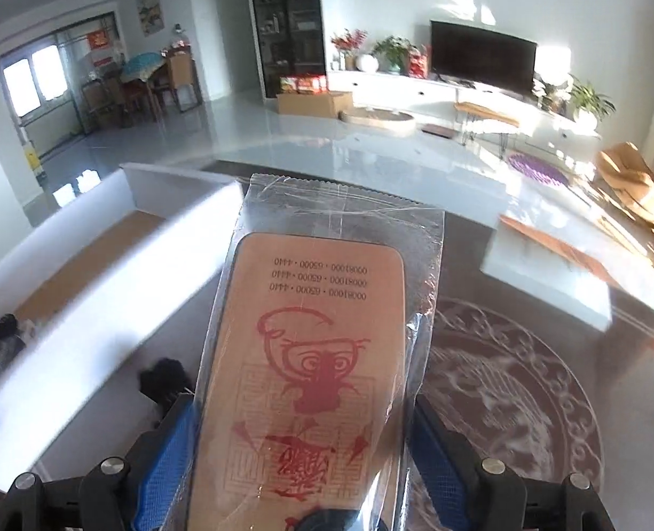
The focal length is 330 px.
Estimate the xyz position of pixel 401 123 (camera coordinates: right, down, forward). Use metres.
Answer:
(0.600, -1.136, 2.393)

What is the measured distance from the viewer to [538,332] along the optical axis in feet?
1.09

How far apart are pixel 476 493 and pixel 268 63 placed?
146.65 inches

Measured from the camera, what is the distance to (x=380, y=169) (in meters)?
1.96

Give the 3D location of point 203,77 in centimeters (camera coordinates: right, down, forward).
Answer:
(-153.6, -256.2, 361.5)

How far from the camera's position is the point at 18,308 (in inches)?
14.53

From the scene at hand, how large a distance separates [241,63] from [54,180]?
2.82 m

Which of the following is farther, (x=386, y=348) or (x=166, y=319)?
(x=166, y=319)

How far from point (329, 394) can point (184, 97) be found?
14.911 feet

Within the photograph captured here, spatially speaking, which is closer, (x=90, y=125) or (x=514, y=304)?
(x=514, y=304)

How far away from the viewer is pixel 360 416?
0.309 ft

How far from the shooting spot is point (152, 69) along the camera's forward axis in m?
3.10

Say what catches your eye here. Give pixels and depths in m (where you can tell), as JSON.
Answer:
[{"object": "crinkled clear plastic sleeve", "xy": [337, 214]}, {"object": "dark glossy table", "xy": [561, 454], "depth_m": 0.219}, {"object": "phone case", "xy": [300, 406], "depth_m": 0.095}]

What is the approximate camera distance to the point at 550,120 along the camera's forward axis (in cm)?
193.3

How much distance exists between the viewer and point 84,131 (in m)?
3.80

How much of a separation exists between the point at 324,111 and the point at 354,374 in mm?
2885

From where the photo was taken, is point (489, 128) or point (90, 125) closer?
point (489, 128)

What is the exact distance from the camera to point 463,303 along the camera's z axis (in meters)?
0.37
